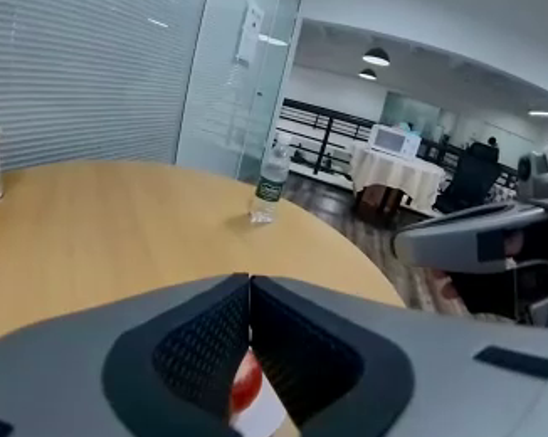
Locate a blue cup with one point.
I don't see the blue cup anywhere in the frame.
